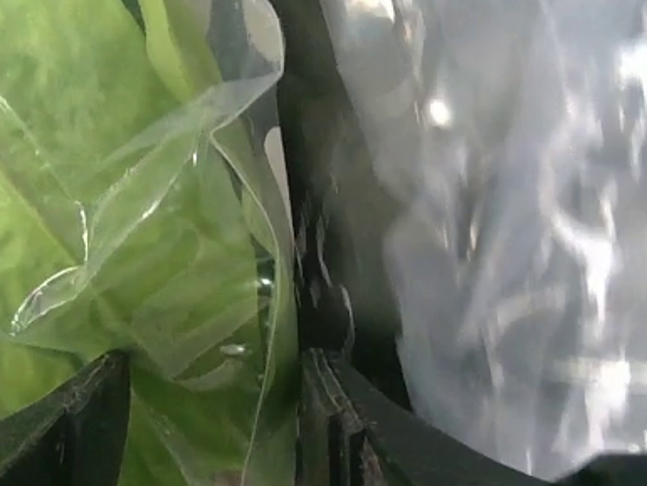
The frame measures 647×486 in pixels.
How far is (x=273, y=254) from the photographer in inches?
6.19

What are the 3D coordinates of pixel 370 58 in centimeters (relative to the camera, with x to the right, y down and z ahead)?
(1.1, -4.3, 15.9)

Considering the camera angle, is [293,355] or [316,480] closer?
[316,480]

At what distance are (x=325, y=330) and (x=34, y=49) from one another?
0.099 meters

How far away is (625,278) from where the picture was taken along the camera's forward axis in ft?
0.486

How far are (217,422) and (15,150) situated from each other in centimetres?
8.5

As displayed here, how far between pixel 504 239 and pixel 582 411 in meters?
0.042

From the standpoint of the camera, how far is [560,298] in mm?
152

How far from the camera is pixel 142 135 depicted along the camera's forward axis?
15.7 cm

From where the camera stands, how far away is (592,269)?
5.89 inches

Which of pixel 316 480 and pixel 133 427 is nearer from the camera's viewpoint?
pixel 316 480

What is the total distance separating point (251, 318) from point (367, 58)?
67 millimetres

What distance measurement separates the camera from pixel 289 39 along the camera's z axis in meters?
0.164

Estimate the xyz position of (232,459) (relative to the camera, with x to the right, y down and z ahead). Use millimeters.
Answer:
(-23, 56, 165)

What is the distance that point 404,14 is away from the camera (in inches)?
6.19

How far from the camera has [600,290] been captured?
5.88 inches

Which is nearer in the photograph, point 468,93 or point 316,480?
point 316,480

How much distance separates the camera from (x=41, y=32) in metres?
0.157

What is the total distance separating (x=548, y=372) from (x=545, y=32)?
0.074 metres

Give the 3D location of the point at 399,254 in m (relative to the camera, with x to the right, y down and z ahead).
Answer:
(0.018, 0.003, 0.160)

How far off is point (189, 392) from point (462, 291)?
71 mm
